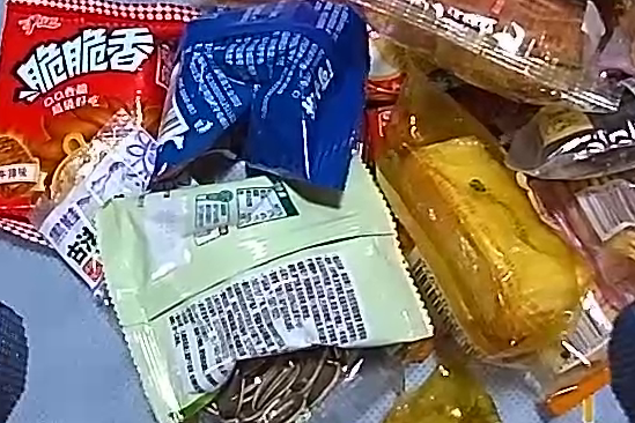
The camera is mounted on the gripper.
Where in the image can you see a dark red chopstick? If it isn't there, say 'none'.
none

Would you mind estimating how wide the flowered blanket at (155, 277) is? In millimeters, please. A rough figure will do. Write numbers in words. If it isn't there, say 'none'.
none

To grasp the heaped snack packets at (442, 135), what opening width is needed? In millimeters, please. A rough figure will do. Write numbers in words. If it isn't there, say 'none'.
Forty-one millimetres.

